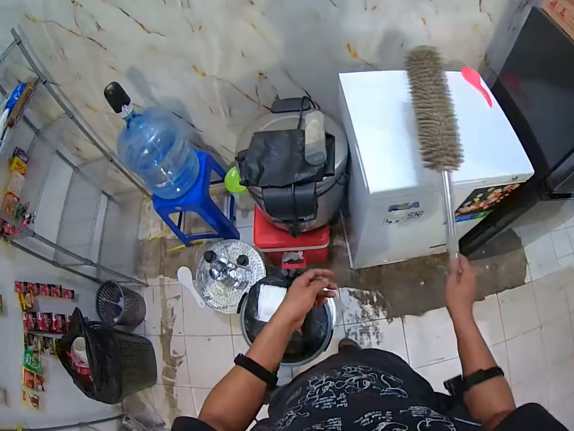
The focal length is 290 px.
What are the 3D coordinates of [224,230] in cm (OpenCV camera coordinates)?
(-33.7, 7.6, 150.0)

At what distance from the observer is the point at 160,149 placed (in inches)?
40.15

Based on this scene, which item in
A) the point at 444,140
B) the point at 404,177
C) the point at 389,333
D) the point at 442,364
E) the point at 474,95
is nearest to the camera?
the point at 444,140

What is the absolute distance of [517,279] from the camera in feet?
4.033

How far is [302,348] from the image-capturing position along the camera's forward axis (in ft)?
3.210

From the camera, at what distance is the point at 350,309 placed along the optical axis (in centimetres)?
135.1

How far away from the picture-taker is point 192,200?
50.91 inches

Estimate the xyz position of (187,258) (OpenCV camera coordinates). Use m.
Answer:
(-0.591, 0.242, 1.587)

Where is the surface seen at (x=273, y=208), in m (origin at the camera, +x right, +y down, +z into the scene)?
(-0.040, -0.019, 0.848)

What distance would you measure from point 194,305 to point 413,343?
116.5cm

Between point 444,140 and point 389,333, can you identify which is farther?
point 389,333

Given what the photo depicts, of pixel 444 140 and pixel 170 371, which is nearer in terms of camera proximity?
pixel 444 140

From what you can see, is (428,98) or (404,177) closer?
(428,98)

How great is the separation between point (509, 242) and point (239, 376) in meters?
1.680

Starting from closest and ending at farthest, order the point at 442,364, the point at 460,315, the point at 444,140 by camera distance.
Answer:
the point at 460,315, the point at 444,140, the point at 442,364

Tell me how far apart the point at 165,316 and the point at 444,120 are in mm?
1609

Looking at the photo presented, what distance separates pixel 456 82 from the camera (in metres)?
0.782

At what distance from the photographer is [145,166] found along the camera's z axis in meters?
1.041

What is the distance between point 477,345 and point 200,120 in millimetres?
1292

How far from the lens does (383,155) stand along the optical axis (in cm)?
68.5

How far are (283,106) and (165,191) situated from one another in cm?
63.0

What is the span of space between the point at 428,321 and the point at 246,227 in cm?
115.3

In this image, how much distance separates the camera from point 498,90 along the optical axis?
0.759m
